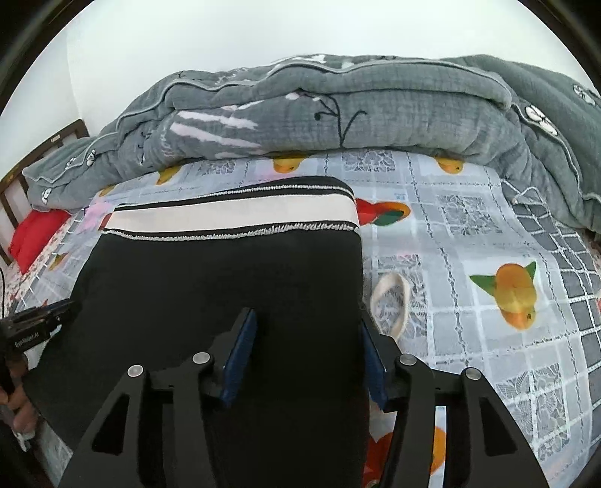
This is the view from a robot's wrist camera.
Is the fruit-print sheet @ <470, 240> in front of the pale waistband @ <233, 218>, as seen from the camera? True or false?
False.

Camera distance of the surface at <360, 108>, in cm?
About 25.0 centimetres.

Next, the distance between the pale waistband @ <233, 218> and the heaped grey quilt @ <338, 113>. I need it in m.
About 0.209 metres.

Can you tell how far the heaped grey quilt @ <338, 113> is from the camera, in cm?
About 25.8 centimetres.

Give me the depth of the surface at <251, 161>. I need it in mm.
About 337 millimetres.

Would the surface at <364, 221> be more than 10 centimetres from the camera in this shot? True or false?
True.

